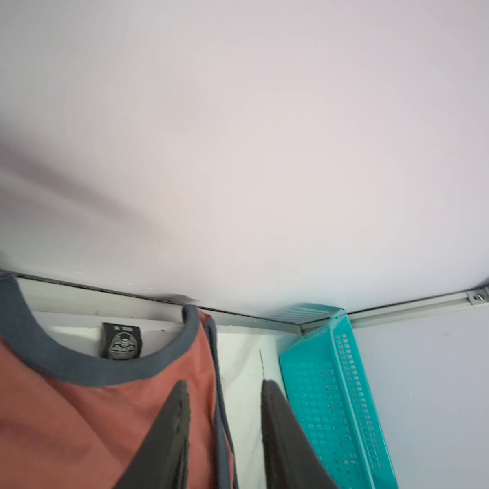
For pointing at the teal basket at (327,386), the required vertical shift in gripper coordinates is down.
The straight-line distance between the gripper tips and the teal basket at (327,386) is 36.8 cm.
